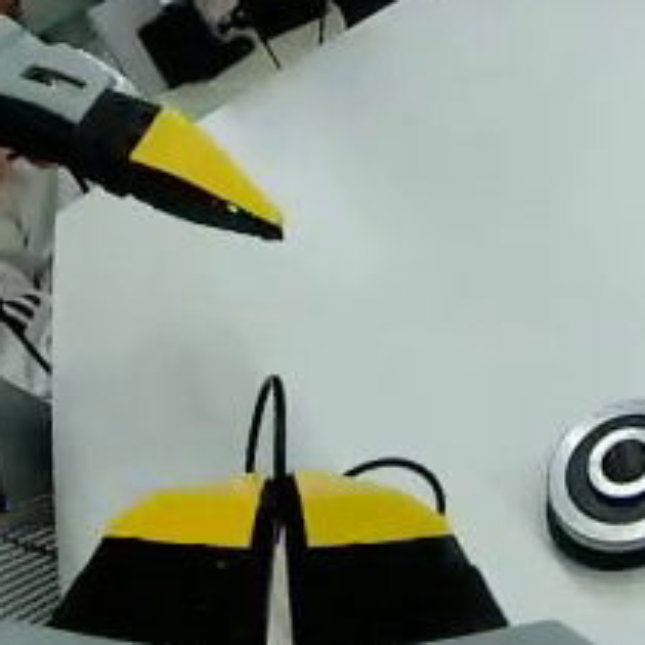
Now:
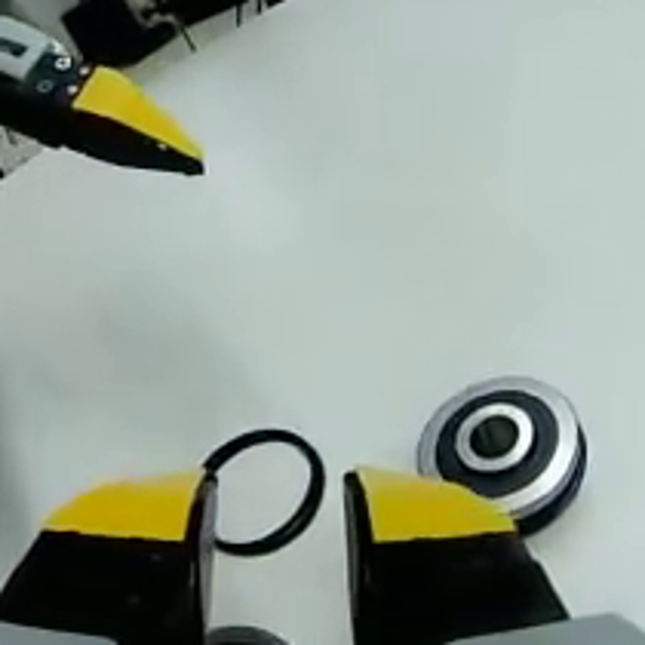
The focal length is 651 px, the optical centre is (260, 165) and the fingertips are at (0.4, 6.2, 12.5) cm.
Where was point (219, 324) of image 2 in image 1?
[317, 351]
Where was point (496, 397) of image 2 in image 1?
[627, 421]
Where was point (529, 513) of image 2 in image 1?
out of view
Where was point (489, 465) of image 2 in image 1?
[621, 490]
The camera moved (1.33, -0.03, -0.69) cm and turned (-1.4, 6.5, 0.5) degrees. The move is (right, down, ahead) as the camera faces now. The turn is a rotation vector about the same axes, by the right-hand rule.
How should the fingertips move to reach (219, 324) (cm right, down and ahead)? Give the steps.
Same point in image 1: (317, 351)
Lens distortion: too large to triangulate
Depth ≈ 25.8 cm
Right of the camera = (x - centre x) · depth / focal length = (219 - 260) · 25.8 / 651 = -1.6 cm
Down from the camera = (y - centre y) · depth / focal length = (324 - 165) · 25.8 / 651 = 6.3 cm
Offset = (right, down, depth) - fingertips = (-1.6, 6.3, 25.8) - (0.4, 6.2, 12.5) = (-2.0, 0.1, 13.3) cm
Between the fingers? no
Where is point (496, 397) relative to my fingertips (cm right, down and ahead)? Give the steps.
Same point in image 1: (627, 421)
Lens distortion: too large to triangulate
Depth ≈ 15.0 cm
Right of the camera ≈ 6.0 cm
Down from the camera ≈ 5.9 cm
Offset = (right, down, depth) - fingertips = (6.0, 5.9, 15.0) - (0.4, 6.2, 12.5) = (5.6, -0.3, 2.5) cm
Between the fingers? no
